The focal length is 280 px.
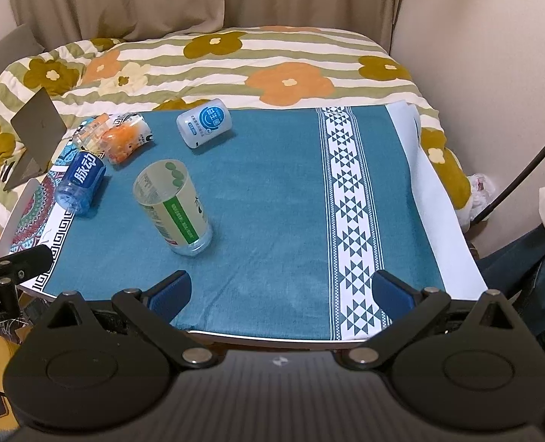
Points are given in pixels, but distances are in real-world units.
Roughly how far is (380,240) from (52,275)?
1.536ft

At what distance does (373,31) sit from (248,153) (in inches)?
53.01

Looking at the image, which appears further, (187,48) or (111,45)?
(111,45)

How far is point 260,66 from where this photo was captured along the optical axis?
0.919 m

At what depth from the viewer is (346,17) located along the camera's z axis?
47.23 inches

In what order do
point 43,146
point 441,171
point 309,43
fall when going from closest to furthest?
point 441,171 < point 43,146 < point 309,43

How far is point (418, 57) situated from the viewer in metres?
0.978

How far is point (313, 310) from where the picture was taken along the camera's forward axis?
30.2 centimetres

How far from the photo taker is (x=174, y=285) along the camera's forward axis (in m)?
0.113

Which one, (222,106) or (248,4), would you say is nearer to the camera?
(222,106)

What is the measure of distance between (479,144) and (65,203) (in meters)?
1.094

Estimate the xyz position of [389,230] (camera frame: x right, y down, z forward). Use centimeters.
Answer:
(15.5, 1.4, 35.4)

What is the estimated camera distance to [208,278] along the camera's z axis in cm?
32.5

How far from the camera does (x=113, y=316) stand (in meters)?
0.080

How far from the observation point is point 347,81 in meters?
0.864

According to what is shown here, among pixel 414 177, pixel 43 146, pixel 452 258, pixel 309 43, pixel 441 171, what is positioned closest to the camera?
pixel 452 258

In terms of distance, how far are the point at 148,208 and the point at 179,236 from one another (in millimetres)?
56

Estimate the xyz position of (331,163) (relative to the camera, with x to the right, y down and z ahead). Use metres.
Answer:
(0.090, -0.087, 0.420)

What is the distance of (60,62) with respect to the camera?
980 millimetres

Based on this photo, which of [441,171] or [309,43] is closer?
[441,171]

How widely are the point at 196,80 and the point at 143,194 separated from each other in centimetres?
78.1

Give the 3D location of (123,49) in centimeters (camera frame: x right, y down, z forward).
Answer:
(-74.0, -83.3, 105.9)

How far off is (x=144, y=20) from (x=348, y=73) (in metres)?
1.171
